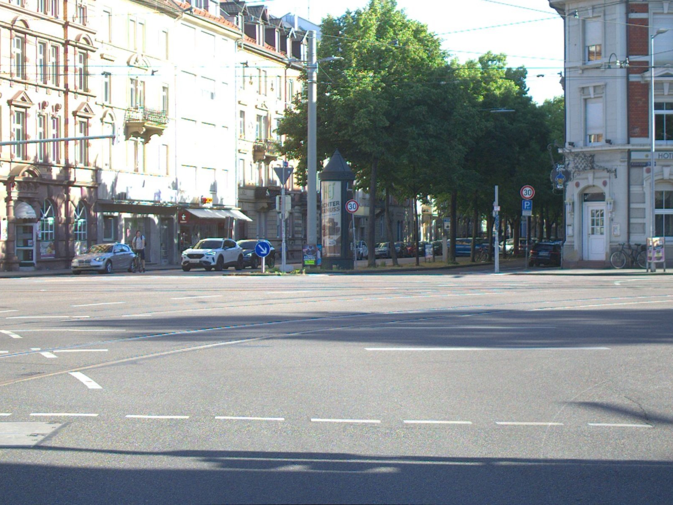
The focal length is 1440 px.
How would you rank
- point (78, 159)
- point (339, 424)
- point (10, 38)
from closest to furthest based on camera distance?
point (339, 424)
point (10, 38)
point (78, 159)

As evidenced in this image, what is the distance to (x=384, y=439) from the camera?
10131 millimetres

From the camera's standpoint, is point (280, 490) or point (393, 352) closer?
point (280, 490)

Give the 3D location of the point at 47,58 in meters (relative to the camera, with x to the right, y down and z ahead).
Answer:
(-14.06, -9.40, 69.92)

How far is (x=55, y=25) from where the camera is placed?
7082 centimetres

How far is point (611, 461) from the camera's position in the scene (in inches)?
371

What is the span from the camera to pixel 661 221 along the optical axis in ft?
189

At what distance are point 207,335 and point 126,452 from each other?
959 cm

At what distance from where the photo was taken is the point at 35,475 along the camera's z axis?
27.6 ft

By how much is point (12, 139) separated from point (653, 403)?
5777 cm

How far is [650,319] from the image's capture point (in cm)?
2238

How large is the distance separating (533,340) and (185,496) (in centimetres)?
1115

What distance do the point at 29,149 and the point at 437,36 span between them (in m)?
20.4

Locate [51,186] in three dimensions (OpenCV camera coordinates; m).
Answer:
(-13.92, -3.23, 70.25)

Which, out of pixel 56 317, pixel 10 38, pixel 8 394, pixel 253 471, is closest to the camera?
pixel 253 471

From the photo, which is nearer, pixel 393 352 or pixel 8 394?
pixel 8 394

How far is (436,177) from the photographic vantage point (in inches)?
3133

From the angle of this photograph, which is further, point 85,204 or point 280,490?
point 85,204

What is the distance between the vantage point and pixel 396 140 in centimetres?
6857

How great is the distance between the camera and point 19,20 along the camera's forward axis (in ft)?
220

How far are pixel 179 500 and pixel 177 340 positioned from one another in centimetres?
1033

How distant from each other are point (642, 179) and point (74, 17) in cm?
3090

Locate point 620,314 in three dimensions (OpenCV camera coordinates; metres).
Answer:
(4.59, 0.99, 23.43)
